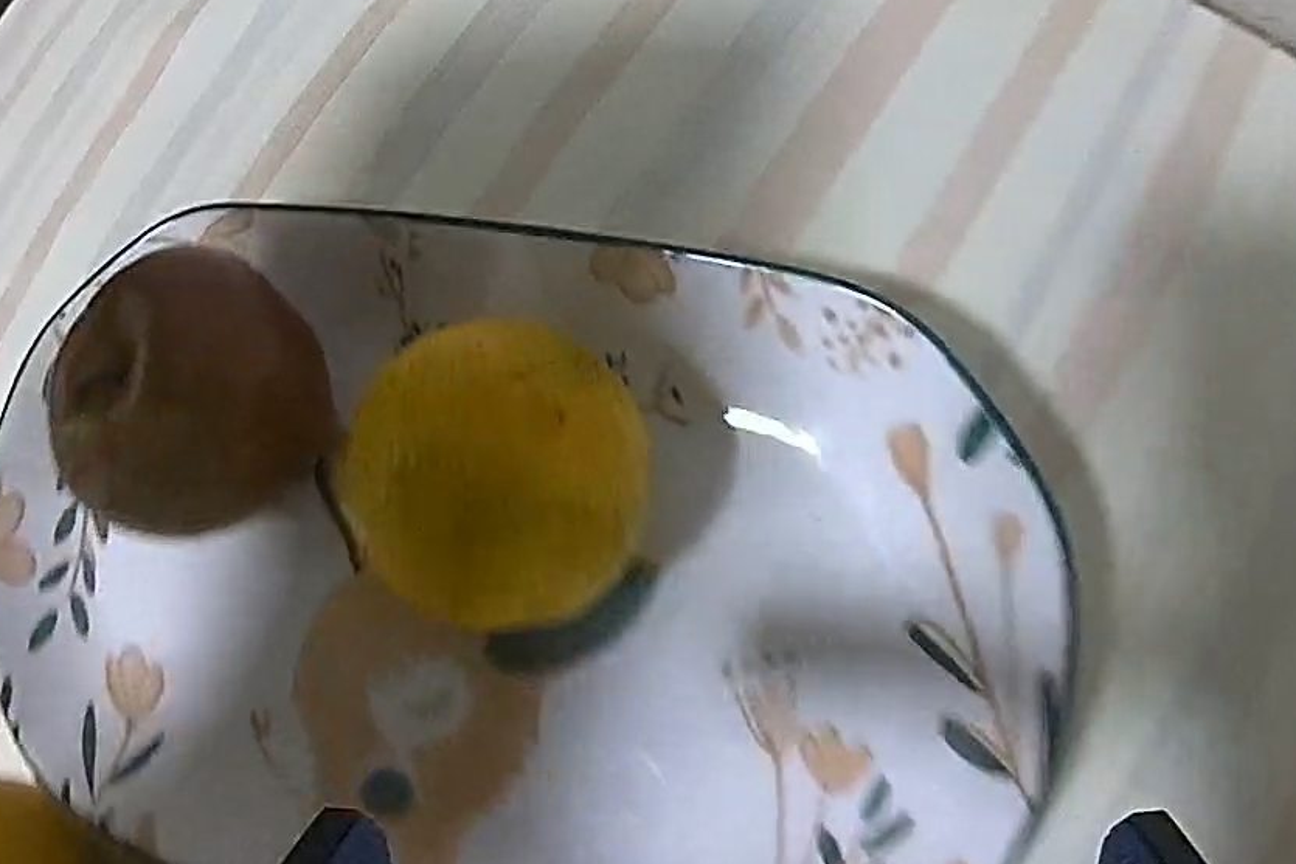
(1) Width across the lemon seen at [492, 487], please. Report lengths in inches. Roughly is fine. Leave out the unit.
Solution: 2
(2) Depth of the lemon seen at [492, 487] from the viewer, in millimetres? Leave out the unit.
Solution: 156
